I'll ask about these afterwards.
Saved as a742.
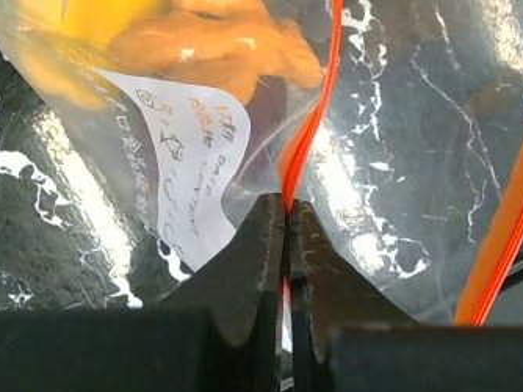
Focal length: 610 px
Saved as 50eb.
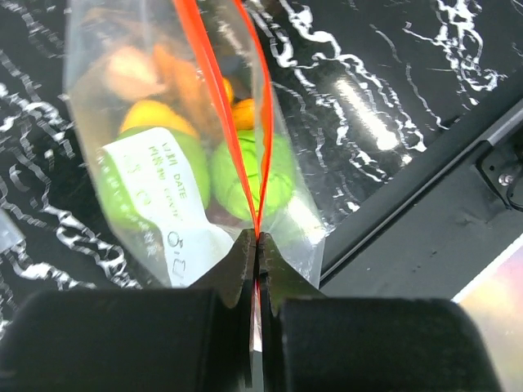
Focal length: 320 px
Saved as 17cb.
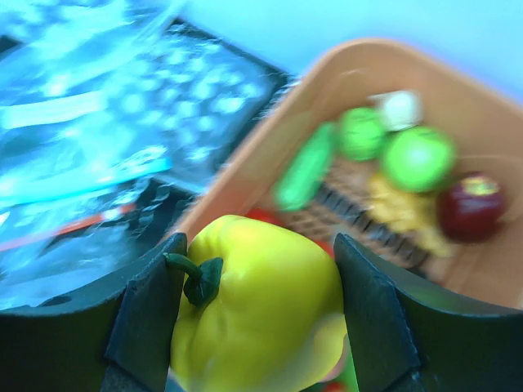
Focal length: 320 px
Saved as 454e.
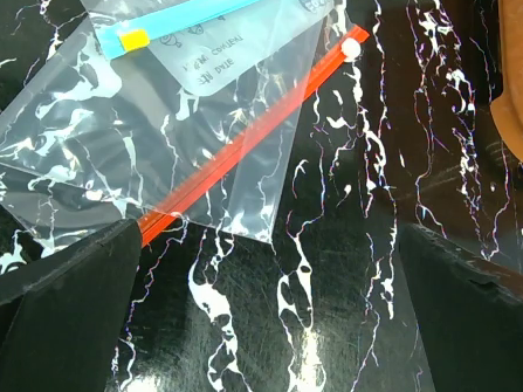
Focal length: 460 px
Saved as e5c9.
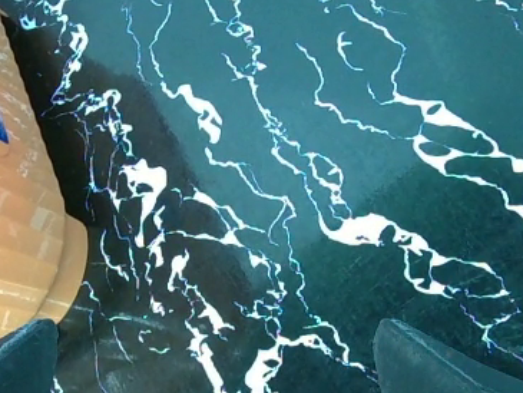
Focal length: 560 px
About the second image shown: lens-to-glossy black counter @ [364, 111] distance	0.356 m.
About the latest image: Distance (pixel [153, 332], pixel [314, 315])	0.094 m.
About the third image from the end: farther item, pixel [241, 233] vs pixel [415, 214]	Pixel [415, 214].
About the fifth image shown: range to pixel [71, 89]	0.407 m.
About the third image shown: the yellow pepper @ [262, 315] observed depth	0.106 m.
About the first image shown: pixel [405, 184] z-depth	0.389 m.
